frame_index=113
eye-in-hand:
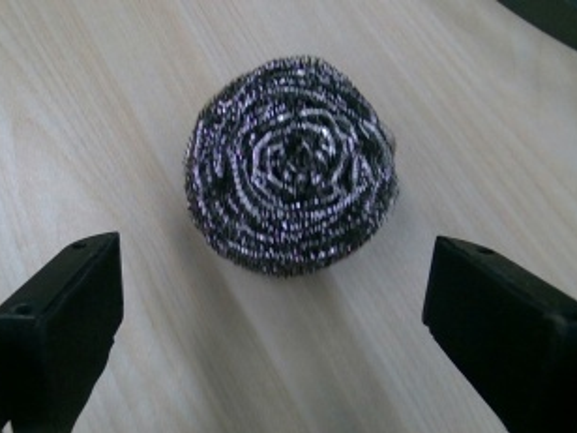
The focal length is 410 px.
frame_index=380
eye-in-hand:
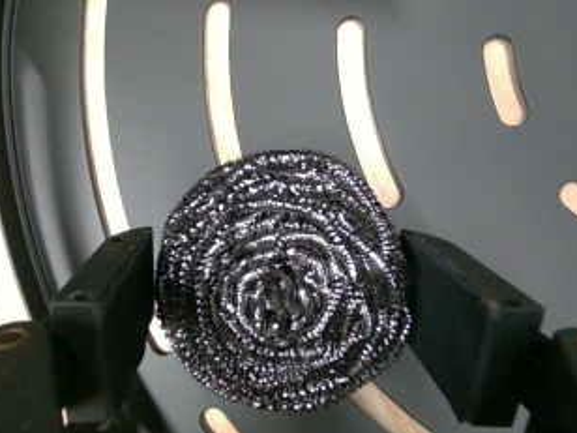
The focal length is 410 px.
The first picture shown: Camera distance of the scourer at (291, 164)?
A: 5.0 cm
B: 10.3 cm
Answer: B
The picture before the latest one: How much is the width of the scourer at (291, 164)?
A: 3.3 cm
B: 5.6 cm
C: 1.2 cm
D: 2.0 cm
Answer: B
